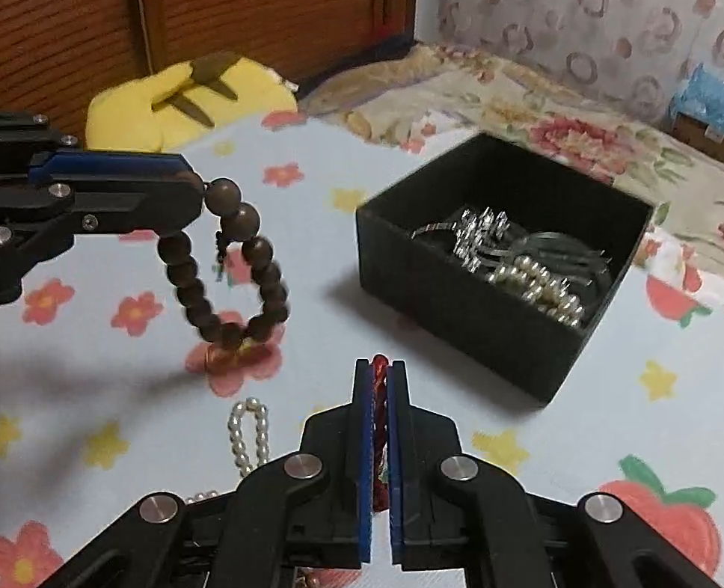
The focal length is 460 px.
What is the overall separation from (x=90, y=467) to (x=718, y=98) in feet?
6.80

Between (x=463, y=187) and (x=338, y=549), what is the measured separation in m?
0.28

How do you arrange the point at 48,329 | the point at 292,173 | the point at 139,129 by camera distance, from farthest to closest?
1. the point at 139,129
2. the point at 292,173
3. the point at 48,329

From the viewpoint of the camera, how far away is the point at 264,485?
7.5cm

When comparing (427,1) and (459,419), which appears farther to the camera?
(427,1)

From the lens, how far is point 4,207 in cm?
9.3

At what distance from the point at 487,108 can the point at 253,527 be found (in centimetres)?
120.4

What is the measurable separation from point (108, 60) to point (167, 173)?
839mm

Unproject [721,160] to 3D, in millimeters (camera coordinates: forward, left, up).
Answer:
(1276, -1335, 473)

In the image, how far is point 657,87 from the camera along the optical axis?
4.936 feet

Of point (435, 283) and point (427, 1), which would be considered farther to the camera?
point (427, 1)

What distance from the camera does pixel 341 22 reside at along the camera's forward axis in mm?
1091

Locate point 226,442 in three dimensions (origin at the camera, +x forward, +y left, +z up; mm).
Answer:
(205, 64, -71)

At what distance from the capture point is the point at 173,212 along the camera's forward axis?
145 mm

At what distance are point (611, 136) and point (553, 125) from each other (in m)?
0.16

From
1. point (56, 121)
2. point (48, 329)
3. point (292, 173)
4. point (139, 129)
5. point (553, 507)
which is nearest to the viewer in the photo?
point (553, 507)

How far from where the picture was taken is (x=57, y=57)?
2.094 feet

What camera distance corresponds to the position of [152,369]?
0.764 ft

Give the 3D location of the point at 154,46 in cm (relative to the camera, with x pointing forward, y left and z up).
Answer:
(74.9, 41.7, 48.0)

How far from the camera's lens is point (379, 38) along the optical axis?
1.23 metres

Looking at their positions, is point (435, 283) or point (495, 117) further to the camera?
point (495, 117)

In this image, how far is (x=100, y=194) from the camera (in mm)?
125

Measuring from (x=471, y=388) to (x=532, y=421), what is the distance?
1.38 inches
